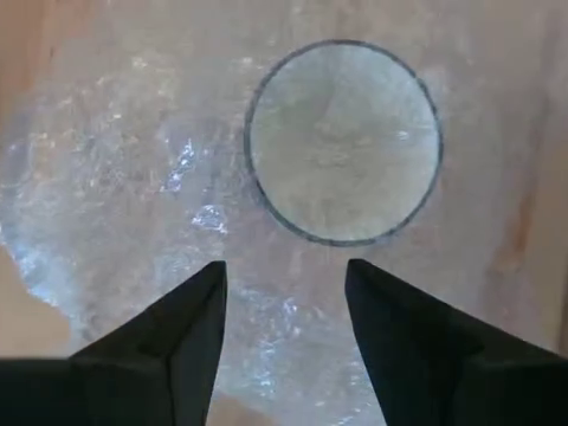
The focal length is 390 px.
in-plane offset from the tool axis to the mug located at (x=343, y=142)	right: 0.050m, then up: 0.008m
